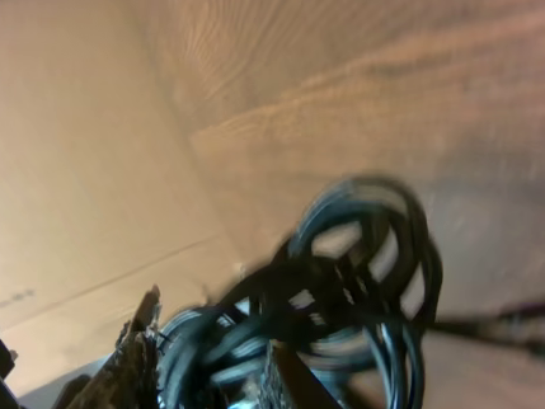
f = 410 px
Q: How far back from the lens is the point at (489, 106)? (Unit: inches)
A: Its depth is about 7.0 in.
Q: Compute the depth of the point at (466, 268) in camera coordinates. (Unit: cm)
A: Somewhere near 23.7 cm.
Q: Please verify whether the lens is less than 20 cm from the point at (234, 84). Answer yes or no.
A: no
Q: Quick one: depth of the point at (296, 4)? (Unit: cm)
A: 26.9 cm, roughly.
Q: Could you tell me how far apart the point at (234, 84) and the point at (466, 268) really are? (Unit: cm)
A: Somewhere around 29.9 cm.
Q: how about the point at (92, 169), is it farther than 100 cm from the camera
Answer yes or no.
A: no
